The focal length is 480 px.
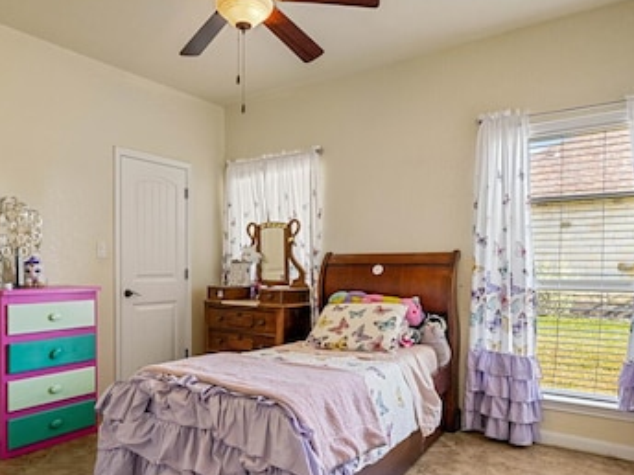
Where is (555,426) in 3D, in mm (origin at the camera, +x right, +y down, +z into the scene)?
(1483, 1203, 3190)

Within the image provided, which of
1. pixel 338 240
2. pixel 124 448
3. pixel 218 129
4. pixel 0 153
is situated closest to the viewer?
pixel 124 448

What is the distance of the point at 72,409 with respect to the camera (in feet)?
9.85

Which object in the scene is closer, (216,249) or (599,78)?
(599,78)

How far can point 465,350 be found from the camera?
344cm

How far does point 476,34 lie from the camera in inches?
136

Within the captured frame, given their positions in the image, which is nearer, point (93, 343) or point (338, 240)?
point (93, 343)

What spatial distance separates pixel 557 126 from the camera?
3270 millimetres

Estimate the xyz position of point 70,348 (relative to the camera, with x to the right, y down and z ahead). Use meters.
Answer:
(-1.63, 0.74, 2.99)

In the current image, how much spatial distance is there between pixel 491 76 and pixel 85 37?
2789mm

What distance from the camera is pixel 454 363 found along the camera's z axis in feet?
11.2

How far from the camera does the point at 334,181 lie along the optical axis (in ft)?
13.3

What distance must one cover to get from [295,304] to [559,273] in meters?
1.81

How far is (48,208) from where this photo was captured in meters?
3.28

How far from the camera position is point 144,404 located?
2108 millimetres

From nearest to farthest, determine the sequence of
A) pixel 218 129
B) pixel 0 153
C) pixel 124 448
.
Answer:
1. pixel 124 448
2. pixel 0 153
3. pixel 218 129

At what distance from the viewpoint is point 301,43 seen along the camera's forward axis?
2.48 metres

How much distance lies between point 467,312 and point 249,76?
252cm

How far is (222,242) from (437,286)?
2.13 m

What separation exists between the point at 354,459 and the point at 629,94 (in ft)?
8.61

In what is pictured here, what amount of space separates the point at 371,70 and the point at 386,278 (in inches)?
64.9

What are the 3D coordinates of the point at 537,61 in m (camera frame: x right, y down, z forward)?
(1.39, -1.13, 3.35)

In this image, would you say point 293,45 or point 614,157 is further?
point 614,157
